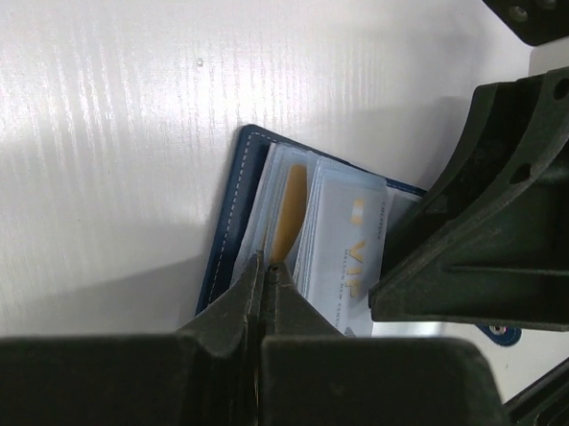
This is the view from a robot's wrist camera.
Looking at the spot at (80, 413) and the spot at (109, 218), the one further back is the spot at (109, 218).
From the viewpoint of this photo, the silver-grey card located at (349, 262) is 6.8 inches away.
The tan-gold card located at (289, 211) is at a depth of 6.1 inches.
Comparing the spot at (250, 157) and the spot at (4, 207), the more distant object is the spot at (250, 157).
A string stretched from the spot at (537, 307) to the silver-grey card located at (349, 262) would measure 3.1 inches.
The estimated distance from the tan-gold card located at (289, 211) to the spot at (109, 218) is 2.7 inches.
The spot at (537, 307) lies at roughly 6.0 inches from the camera.
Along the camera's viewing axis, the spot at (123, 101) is 5.1 inches out.
